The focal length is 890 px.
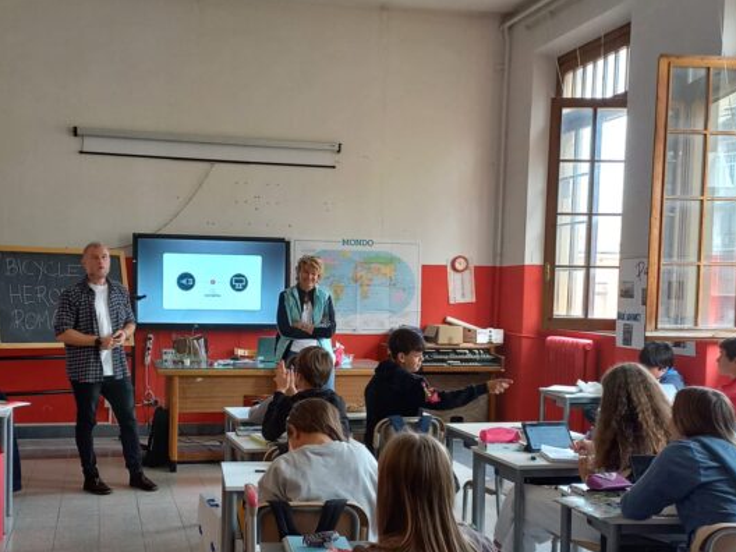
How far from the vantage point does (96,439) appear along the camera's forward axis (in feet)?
25.3

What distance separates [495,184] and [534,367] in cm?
185

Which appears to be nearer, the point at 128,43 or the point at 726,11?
the point at 726,11

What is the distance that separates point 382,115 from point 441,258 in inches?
57.3

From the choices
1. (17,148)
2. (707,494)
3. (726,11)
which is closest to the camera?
(707,494)

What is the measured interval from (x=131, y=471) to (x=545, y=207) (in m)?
4.37

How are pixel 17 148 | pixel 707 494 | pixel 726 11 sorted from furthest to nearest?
pixel 17 148 → pixel 726 11 → pixel 707 494

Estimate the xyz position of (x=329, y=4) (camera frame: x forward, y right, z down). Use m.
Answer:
(8.37, -0.36, -2.46)

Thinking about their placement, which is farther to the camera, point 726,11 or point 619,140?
point 619,140

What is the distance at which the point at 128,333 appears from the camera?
5.74 m

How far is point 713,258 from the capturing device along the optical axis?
232 inches

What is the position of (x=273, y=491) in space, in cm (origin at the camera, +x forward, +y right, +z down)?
(276, -30, 68)

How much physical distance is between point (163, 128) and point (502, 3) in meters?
3.30

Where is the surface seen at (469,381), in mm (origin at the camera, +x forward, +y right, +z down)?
(8316, 940, 988)

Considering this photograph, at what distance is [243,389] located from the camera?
23.2ft

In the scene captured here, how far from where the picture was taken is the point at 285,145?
8110 mm

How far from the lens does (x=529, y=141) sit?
8.35 meters

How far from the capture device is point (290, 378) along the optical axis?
4325 millimetres

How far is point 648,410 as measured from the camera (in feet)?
11.1

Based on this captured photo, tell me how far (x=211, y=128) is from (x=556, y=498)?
5.51 m

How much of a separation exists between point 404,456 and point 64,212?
6311mm

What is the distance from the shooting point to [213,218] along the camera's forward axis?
7.97 m

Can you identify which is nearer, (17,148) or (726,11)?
(726,11)
